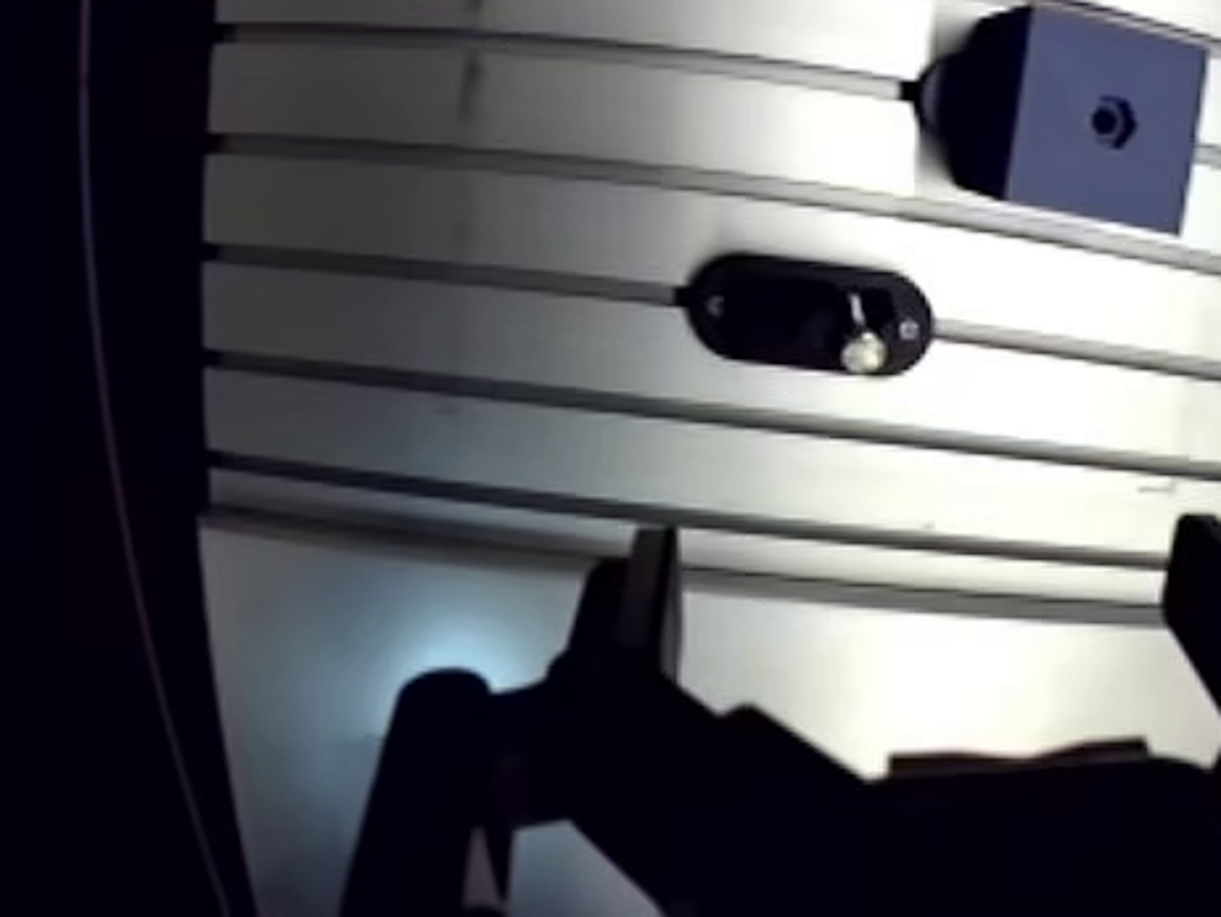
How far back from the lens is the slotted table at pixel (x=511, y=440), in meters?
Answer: 0.444
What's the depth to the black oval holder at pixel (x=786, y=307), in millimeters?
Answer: 418
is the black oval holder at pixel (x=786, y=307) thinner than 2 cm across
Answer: Nope
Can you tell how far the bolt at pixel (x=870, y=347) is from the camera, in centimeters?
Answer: 39.1
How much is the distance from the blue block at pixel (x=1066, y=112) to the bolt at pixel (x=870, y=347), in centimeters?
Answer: 11.8
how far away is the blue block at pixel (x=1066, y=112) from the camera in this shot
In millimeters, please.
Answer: 343
